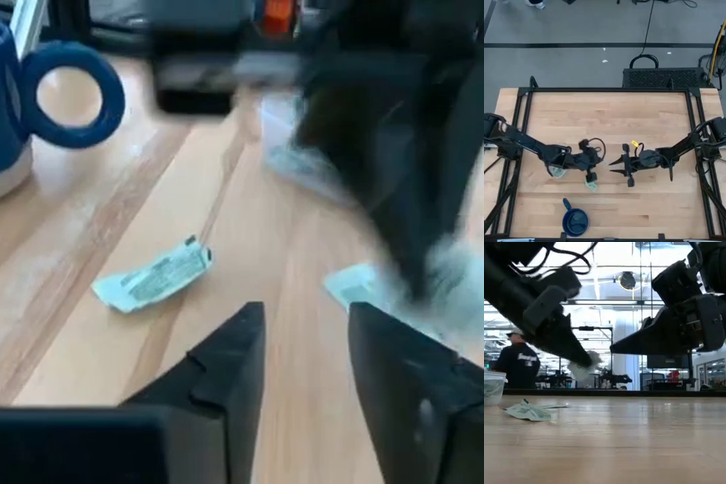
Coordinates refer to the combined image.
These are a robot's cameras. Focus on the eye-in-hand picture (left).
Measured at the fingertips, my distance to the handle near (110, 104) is 225 mm.
